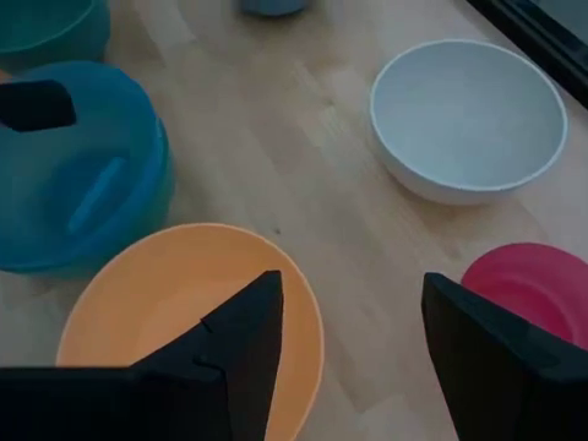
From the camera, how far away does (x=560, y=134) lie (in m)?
0.291

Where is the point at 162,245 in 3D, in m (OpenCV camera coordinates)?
(-0.095, 0.018, 0.292)

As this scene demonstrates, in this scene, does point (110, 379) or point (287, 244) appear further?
point (287, 244)

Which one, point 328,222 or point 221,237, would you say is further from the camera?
point 328,222

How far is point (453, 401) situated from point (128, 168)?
13.33 inches

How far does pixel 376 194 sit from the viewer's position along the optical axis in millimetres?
357

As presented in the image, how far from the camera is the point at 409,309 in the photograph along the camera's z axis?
1.021 feet

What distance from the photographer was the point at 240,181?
1.222ft

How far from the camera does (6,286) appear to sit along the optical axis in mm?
346

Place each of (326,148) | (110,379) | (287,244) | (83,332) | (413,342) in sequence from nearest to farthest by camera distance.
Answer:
(110,379), (83,332), (413,342), (287,244), (326,148)

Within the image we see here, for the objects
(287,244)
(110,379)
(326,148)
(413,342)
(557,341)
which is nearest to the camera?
(110,379)

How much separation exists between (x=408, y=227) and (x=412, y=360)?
0.361 feet

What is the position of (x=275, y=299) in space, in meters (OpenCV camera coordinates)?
(-0.004, 0.018, 0.091)

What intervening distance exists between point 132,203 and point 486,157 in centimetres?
30.5

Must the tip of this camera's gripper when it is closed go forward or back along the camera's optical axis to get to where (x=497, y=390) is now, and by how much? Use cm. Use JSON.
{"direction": "back", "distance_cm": 4.2}

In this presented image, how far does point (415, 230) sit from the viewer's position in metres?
0.339

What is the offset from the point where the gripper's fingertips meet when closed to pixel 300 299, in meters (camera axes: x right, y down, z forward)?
(-0.010, 0.035, 0.167)

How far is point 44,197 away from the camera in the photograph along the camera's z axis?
353mm

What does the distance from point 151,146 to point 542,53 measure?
15.66 inches

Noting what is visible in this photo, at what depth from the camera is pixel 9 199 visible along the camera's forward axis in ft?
1.094

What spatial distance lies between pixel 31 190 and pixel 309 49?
1.005 feet

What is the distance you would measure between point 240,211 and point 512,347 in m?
0.309

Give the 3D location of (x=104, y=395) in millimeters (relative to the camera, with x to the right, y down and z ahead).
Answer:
(-17, 16, 37)

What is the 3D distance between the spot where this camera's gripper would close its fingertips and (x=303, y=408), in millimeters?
159

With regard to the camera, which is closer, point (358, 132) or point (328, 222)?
point (328, 222)

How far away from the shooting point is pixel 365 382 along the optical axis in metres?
0.291

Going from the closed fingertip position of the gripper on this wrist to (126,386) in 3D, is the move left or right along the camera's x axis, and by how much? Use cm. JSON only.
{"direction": "left", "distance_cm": 3.0}
